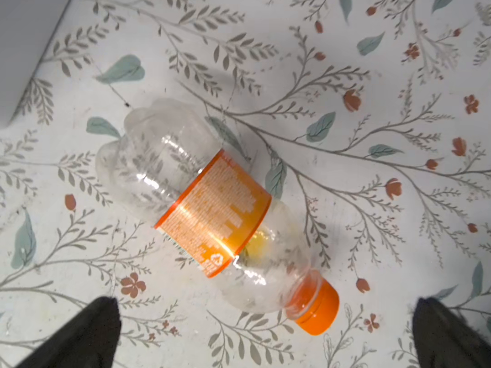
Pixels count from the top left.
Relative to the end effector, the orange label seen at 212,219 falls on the left.
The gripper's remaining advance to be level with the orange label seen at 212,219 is 6.2 centimetres.
